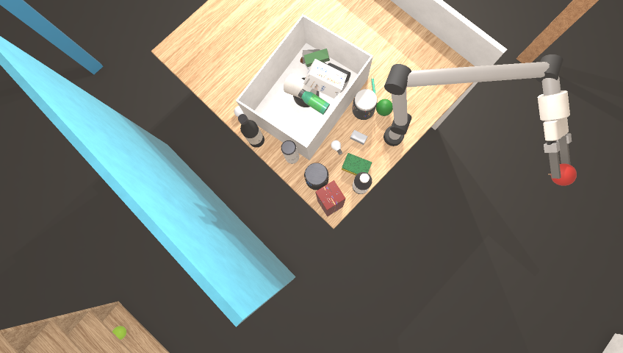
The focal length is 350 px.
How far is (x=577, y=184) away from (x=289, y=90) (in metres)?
1.687

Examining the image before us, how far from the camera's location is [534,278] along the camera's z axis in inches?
72.05

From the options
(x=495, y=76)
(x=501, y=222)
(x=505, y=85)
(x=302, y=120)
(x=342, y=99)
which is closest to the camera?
(x=495, y=76)

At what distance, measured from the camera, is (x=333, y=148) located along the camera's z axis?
1313mm

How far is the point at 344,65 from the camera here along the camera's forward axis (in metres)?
1.398

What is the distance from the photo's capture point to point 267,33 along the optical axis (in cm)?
145.4

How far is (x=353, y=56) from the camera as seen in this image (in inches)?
50.97

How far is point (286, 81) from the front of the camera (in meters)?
1.272

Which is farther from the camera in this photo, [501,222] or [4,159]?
[4,159]

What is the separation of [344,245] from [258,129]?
932 millimetres

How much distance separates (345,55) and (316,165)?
44.1 centimetres

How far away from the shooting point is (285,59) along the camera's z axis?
4.454ft

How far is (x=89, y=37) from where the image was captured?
2.250 m

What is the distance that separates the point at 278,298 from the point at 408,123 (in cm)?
119.1

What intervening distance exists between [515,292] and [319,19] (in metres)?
1.649

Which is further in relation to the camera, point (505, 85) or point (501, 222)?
point (505, 85)

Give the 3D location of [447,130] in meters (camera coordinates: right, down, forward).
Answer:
(0.776, -0.262, 2.012)

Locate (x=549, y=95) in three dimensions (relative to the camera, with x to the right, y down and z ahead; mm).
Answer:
(681, -232, 1009)

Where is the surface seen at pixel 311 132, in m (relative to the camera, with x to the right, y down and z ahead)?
(0.001, -0.171, 1.356)

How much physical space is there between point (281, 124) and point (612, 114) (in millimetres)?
1914

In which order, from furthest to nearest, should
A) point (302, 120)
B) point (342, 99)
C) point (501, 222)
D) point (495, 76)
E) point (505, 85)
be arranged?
point (505, 85)
point (501, 222)
point (302, 120)
point (342, 99)
point (495, 76)

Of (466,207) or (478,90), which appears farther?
(478,90)

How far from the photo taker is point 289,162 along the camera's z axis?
1310mm
